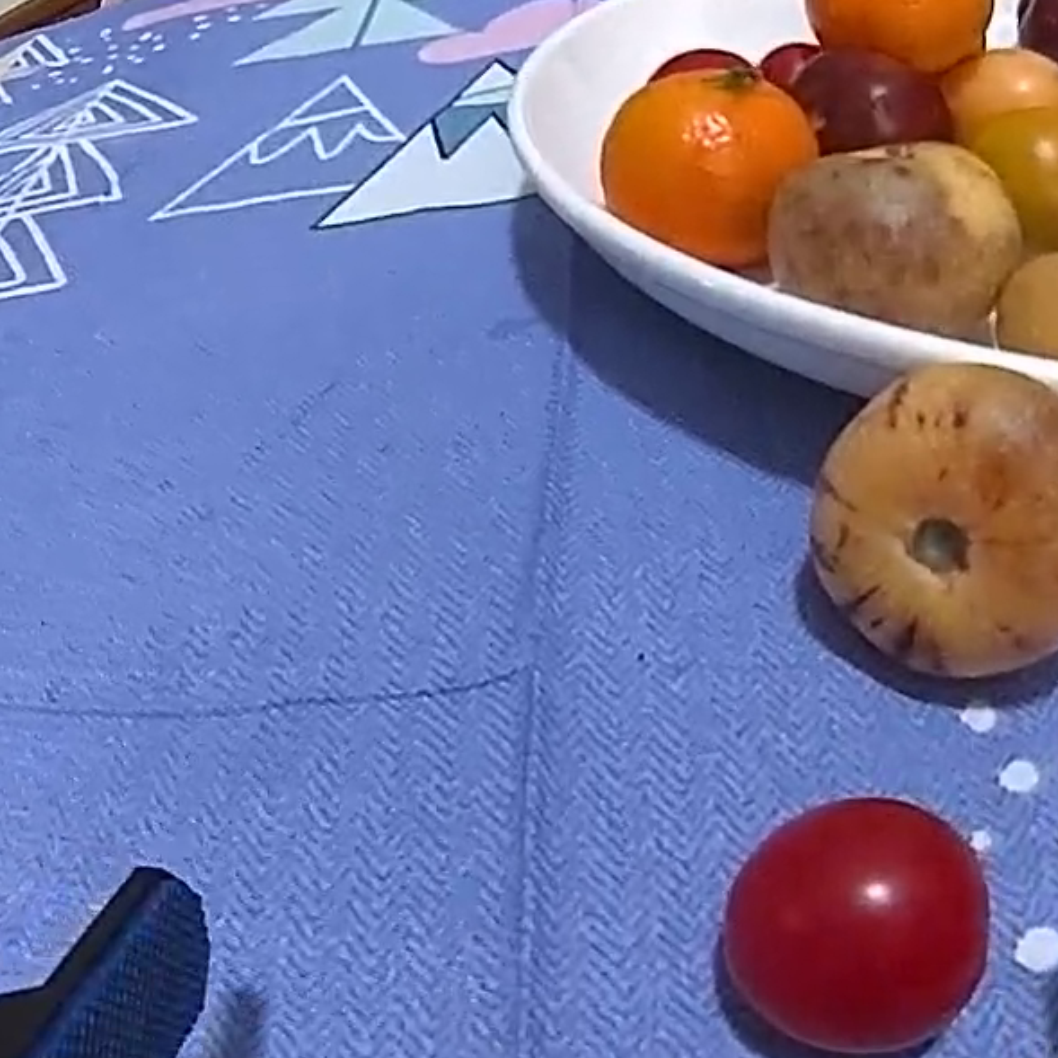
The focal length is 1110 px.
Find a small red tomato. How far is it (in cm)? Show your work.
Location: (855, 925)
Edges: (724, 925), (987, 925)
Size in the image = 987 - 724 = 263 px
Actual size ~ 2.9 cm
Depth = focal length * actual size / size in the image = 1110 * 2.9 / 263 = 12.2 cm
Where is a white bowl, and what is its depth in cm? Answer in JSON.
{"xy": [816, 333], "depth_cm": 16.9}
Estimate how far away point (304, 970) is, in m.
0.138
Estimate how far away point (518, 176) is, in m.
0.289
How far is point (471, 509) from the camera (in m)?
0.197
